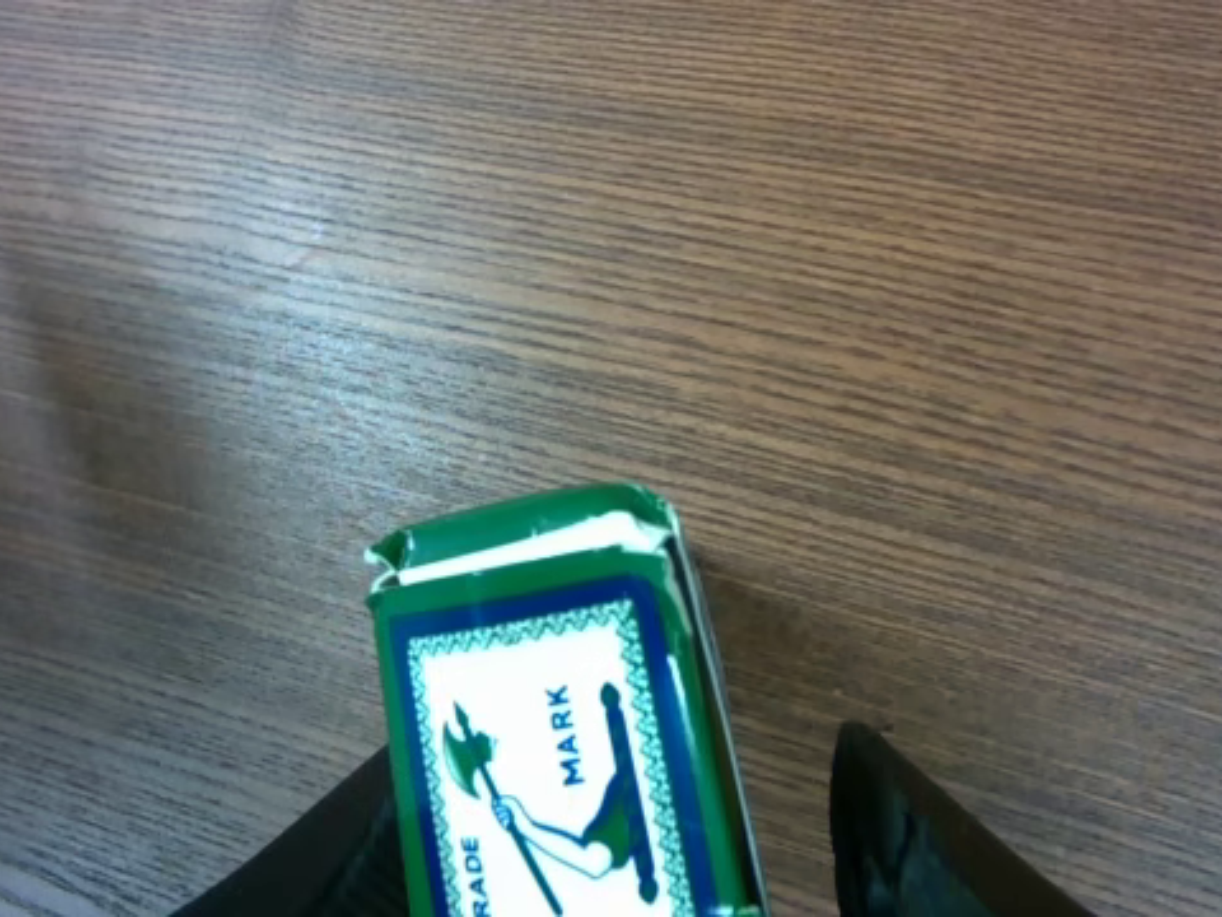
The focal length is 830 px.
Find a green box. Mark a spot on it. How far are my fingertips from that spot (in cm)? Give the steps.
Where the fingertips would meet: at (639, 760), depth: about 9.5 cm
Green box: at (561, 750), depth: about 5.5 cm
Forward = object depth - fingertip depth = 5.5 - 9.5 = -4.0 cm
Right of the fingertips: about -0.5 cm
Down from the fingertips: about -1.5 cm
Distance = sqrt(forward^2 + right^2 + down^2) = sqrt((-4.0)^2 + (-0.5)^2 + (-1.5)^2) = 4.3 cm
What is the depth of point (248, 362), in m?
0.174
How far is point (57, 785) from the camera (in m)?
0.163
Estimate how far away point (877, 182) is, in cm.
16.2
